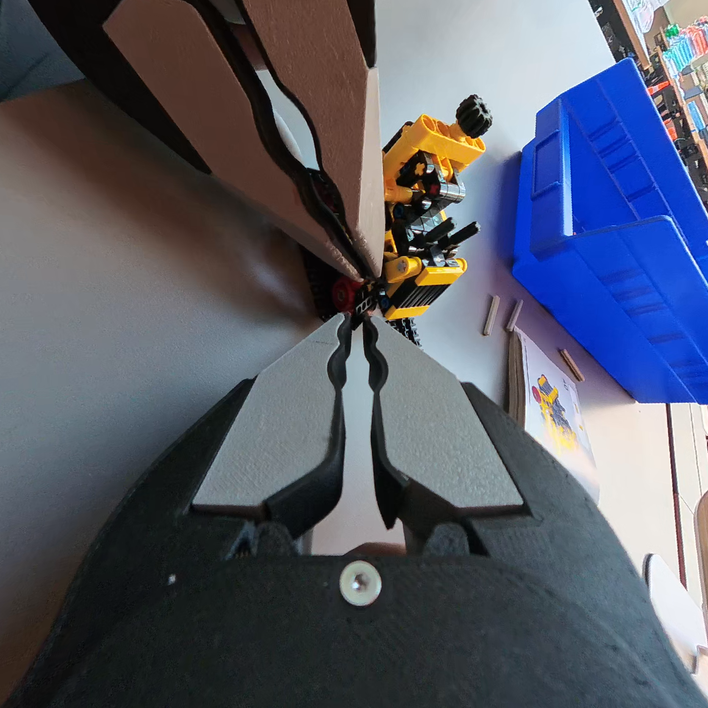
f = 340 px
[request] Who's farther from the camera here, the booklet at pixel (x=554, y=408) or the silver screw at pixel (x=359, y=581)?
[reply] The booklet
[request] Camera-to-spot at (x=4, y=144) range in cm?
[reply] Roughly 10.5 centimeters
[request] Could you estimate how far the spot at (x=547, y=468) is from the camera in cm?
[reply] Roughly 7.2 centimeters
